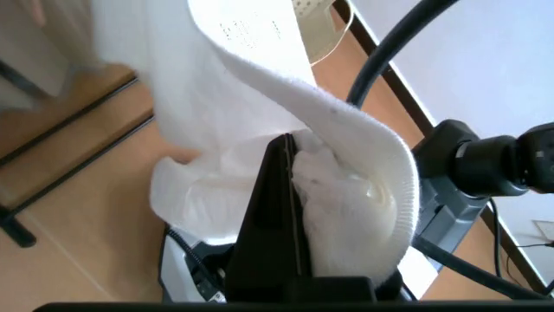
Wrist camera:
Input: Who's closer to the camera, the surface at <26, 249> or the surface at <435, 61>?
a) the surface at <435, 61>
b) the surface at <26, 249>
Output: b
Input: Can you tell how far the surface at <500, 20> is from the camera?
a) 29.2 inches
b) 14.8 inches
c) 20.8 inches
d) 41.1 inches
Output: d
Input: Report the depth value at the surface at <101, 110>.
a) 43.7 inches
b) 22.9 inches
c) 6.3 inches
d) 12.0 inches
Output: a
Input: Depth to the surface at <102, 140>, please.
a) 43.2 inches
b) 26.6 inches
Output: a
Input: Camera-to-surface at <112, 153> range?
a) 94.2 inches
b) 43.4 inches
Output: b
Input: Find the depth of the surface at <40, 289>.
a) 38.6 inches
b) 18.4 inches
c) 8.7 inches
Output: a
